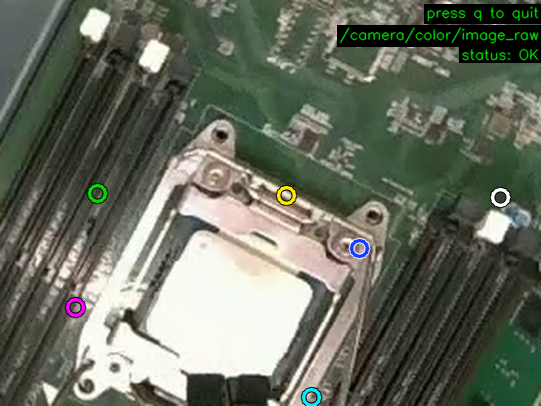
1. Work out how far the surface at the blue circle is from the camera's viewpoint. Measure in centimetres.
24.8 cm
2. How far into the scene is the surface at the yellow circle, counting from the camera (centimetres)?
24.4 cm
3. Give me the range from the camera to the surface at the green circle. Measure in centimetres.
24.3 cm
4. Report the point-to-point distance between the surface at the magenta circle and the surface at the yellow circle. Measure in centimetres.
7.8 cm
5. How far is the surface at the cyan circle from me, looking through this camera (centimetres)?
25.5 cm
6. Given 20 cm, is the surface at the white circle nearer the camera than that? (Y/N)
N
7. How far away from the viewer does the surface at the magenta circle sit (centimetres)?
24.8 cm
